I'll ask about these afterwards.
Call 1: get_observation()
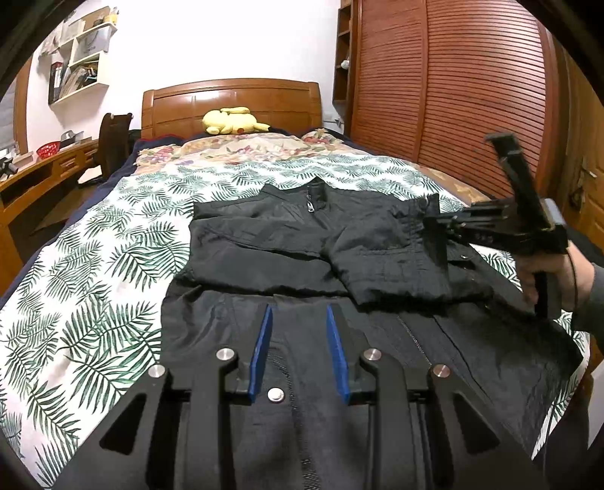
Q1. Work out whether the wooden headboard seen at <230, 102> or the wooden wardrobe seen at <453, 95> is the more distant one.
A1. The wooden headboard

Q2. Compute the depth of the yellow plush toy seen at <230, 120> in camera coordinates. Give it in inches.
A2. ~53.0 inches

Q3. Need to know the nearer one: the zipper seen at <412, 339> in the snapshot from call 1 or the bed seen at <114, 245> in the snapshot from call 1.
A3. The zipper

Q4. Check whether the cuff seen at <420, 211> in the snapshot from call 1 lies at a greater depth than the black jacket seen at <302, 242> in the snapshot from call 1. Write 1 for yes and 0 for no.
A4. 0

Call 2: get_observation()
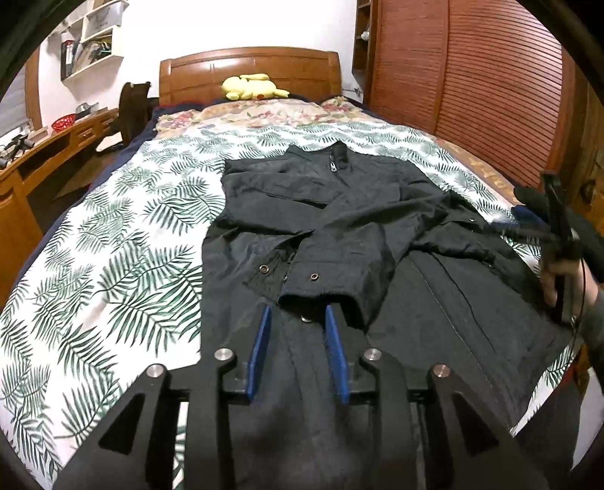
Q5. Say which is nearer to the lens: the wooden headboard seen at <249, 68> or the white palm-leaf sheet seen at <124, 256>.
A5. The white palm-leaf sheet

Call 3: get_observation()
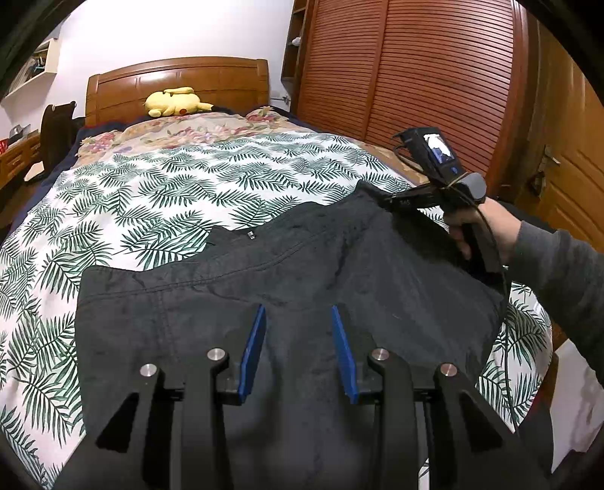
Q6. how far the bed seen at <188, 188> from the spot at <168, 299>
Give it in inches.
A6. ~14.0 inches

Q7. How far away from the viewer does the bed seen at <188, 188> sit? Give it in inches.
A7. ~18.6 inches

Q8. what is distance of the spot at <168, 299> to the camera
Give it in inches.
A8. ~7.8 inches

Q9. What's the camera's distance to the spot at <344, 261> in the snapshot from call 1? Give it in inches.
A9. ~11.4 inches

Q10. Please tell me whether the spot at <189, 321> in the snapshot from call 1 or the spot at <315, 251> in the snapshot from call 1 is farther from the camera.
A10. The spot at <315, 251> in the snapshot from call 1

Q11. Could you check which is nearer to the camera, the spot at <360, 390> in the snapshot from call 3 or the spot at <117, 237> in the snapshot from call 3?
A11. The spot at <360, 390> in the snapshot from call 3

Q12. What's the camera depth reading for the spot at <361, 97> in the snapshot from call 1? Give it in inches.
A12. ~53.5 inches

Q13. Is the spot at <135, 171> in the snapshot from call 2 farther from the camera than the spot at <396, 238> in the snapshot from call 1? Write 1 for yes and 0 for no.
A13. 1

